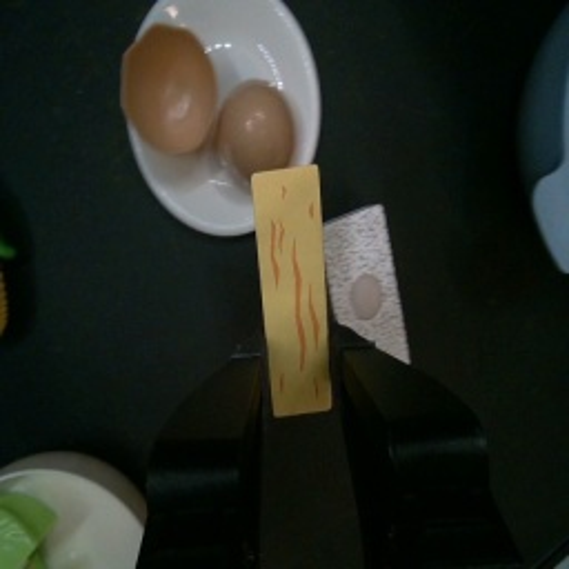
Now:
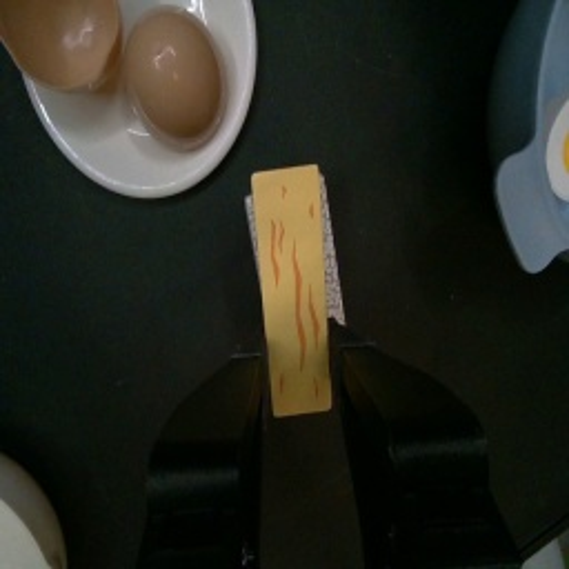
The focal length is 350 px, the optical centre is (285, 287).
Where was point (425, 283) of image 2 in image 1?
[469, 291]
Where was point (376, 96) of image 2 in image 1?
[419, 134]
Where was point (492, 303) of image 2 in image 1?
[529, 305]
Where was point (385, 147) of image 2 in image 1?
[428, 176]
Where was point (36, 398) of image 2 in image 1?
[134, 419]
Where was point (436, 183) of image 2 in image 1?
[474, 203]
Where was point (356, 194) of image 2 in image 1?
[405, 218]
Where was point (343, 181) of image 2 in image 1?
[393, 208]
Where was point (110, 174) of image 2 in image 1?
[199, 218]
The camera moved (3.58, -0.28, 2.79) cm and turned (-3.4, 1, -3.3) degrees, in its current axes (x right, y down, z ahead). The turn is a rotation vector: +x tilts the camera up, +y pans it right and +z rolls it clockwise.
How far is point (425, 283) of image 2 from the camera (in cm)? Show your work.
Match in image 1: (469, 291)
Lens distortion: small
With the camera's turn undone = (469, 291) rotated by (3.4, -1, 3.3) degrees = (461, 281)
Parallax in x = 461 - 425 = 36 px
Pixels from centre = 461 - 285 = 176 px
Depth = (focal length * move right - pixels from centre * move ahead) / parallax = (350 * 3.58 - 176 * 2.79) / 36 = (1253 - 491.04) / 36 = 761.96 / 36 = 21.2 cm
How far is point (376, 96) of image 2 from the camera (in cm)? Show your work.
Match in image 1: (419, 134)
Lens distortion: small, but non-square pixels can throw off triangulation
Depth by eye: about 19.0 cm
